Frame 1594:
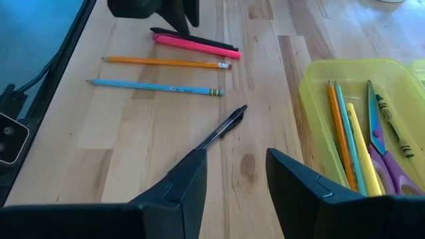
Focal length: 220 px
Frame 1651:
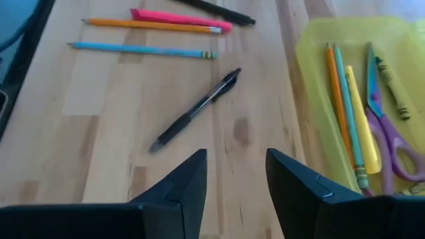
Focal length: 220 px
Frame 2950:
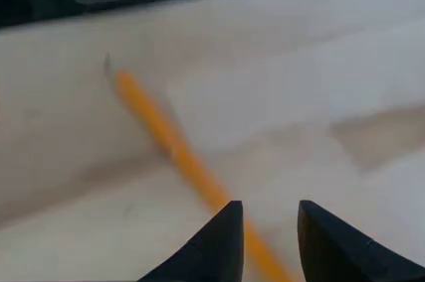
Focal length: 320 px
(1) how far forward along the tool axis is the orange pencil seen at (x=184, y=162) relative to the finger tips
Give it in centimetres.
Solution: 3.5
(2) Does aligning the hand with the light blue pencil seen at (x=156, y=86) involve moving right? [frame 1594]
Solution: no
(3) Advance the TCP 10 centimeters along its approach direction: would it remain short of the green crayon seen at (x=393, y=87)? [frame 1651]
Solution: yes
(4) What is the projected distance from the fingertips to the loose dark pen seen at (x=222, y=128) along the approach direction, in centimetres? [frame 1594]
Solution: 14.5
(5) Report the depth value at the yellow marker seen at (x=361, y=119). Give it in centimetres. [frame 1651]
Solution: 22.8
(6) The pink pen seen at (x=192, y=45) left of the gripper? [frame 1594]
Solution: yes
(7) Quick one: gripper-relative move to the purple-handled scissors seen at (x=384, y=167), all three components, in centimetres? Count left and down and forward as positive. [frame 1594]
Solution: -17.1, 7.5, 10.3
